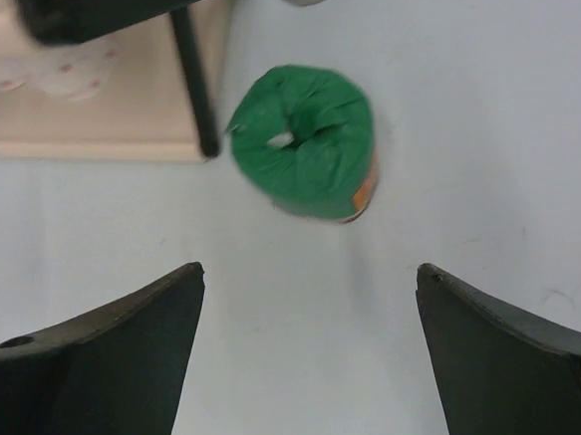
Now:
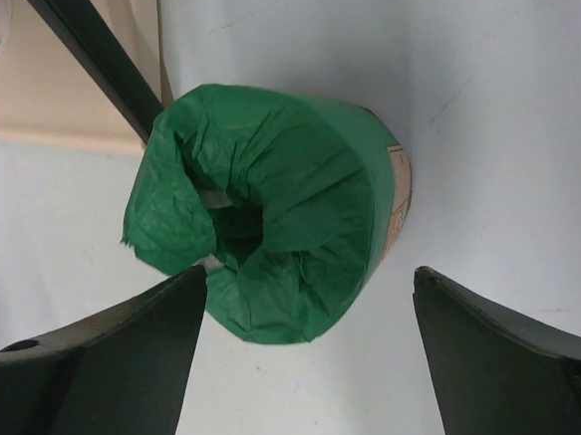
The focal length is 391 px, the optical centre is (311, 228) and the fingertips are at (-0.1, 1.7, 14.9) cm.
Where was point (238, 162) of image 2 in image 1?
[303, 95]
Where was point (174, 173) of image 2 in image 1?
[271, 95]
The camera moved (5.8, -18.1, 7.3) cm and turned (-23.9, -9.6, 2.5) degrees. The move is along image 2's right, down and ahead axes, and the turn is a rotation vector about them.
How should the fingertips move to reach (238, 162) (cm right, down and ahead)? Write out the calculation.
In image 1: (303, 95)
Lens distortion: small
Without the rotation = (303, 95) rotated by (23.9, 9.6, -2.5) degrees = (365, -137)
Shift in y = -137 - 162 = -299 px
Pixels from centre = -137 - 228 = -365 px
Depth = (focal length * move down - pixels from centre * move ahead) / shift = (391 * (-18.1) - (-365) * 7.3) / (-299) = (-7077.1 - (-2664.5)) / (-299) = -4412.6 / (-299) = 14.8 cm
Right of the camera = (x - centre x) * depth / focal length = (238 - 311) * 14.8 / 391 = -2.8 cm
Down from the camera = (y - centre y) * depth / focal length = (162 - 228) * 14.8 / 391 = -2.5 cm
Offset = (right, down, depth) - fingertips = (-2.8, -2.5, 14.8) - (-0.1, 1.7, 14.9) = (-2.7, -4.2, -0.1) cm
If I closed now, would that point be between the fingertips? no
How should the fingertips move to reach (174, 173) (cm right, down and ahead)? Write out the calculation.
In image 1: (271, 95)
Lens distortion: small
Without the rotation = (271, 95) rotated by (23.9, 9.6, -2.5) degrees = (324, -130)
Shift in y = -130 - 173 = -303 px
Pixels from centre = -130 - 228 = -358 px
Depth = (focal length * move down - pixels from centre * move ahead) / shift = (391 * (-18.1) - (-358) * 7.3) / (-303) = (-7077.1 - (-2613.4)) / (-303) = -4463.7 / (-303) = 14.7 cm
Right of the camera = (x - centre x) * depth / focal length = (174 - 311) * 14.7 / 391 = -5.2 cm
Down from the camera = (y - centre y) * depth / focal length = (173 - 228) * 14.7 / 391 = -2.1 cm
Offset = (right, down, depth) - fingertips = (-5.2, -2.1, 14.7) - (-0.1, 1.7, 14.9) = (-5.1, -3.8, -0.2) cm
If I closed now, would that point be between the fingertips? no
